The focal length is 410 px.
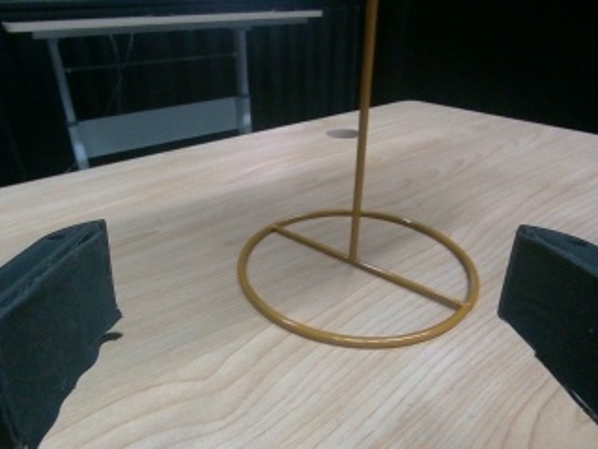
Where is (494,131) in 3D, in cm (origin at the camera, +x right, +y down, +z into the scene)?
(26.8, -12.8, 57.9)

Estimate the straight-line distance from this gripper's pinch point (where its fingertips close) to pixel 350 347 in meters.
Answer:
0.123

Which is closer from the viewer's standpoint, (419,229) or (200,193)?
(419,229)

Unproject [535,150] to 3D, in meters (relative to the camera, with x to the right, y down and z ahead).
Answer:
(0.284, -0.089, 0.508)

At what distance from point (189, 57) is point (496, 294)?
1812mm

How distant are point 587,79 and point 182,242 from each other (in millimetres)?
1231

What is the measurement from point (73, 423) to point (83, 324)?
0.441ft

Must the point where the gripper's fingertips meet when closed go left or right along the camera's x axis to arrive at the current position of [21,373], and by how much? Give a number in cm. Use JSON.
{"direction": "left", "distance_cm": 4.3}

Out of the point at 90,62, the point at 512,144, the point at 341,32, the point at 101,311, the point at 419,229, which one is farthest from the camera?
the point at 341,32

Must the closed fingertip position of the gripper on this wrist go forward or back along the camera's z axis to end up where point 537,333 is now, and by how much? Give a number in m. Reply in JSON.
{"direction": "back", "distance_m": 0.029}

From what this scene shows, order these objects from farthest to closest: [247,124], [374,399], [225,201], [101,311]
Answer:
[247,124], [225,201], [374,399], [101,311]

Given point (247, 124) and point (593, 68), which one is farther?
point (247, 124)

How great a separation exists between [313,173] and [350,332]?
24.8 centimetres

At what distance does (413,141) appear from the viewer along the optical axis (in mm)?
549

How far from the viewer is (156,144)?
5.905ft

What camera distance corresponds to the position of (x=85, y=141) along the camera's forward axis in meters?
1.576

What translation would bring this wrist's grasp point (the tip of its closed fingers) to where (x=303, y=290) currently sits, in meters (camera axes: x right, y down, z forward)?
(0.001, 0.035, 0.147)

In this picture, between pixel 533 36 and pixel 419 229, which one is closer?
pixel 419 229

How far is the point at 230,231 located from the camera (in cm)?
33.1

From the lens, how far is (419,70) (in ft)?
5.070

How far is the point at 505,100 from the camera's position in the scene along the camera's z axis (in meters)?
1.316

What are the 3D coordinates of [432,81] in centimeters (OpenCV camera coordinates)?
(48.5, -52.4, 152.0)

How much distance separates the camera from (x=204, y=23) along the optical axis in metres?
1.210

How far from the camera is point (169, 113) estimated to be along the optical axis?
5.759ft

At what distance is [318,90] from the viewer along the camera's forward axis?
8.596ft

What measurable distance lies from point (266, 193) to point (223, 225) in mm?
75

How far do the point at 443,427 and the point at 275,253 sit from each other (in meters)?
0.161
